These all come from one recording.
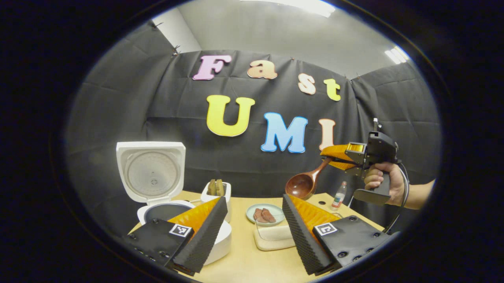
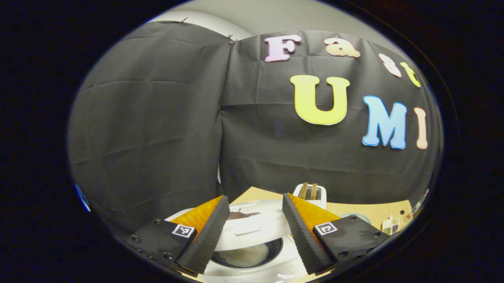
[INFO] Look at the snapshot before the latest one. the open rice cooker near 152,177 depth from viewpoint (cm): 32
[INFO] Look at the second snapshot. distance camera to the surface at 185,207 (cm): 71
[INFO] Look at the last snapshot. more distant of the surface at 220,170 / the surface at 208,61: surface at 220,170
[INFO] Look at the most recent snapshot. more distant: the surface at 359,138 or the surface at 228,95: surface at 228,95
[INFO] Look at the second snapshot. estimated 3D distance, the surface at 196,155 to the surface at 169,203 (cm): 44
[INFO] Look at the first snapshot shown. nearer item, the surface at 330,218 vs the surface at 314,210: surface at 330,218
